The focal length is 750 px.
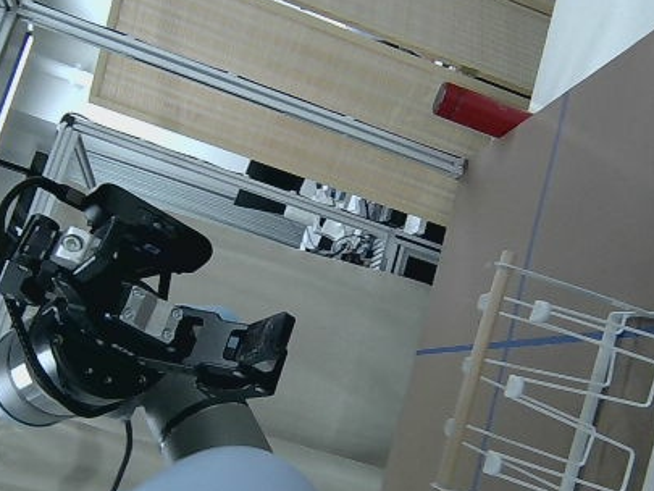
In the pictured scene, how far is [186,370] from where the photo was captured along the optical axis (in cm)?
46.3

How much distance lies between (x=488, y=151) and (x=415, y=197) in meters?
0.624

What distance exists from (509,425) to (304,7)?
1.320m

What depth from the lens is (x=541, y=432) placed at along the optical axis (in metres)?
0.902

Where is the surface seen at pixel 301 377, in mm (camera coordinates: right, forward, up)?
(-69, 1976, -353)

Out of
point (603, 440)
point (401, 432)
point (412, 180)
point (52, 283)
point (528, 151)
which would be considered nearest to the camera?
point (52, 283)

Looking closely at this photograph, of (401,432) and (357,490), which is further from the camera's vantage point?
(357,490)

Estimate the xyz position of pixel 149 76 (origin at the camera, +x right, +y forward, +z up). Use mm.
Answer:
(-453, 1910, 429)

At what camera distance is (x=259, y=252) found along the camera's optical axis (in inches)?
79.56

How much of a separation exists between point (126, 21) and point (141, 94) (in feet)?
0.587

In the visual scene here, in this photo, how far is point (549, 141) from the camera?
1.168 meters

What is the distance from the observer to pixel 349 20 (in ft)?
6.412

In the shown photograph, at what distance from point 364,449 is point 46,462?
2.688 ft

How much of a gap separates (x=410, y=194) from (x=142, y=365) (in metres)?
1.592

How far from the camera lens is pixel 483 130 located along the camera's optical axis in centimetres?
142.1

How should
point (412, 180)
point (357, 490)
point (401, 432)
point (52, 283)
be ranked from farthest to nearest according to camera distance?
1. point (412, 180)
2. point (357, 490)
3. point (401, 432)
4. point (52, 283)

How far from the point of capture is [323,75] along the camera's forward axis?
76.11 inches

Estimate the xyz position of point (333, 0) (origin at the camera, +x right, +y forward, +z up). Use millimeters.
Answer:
(16, 1970, 632)

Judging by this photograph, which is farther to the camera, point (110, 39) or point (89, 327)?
point (110, 39)

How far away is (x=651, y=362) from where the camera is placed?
73.5 centimetres

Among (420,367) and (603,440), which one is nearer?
(603,440)

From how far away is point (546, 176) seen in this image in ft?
3.734

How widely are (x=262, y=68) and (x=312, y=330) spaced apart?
694mm
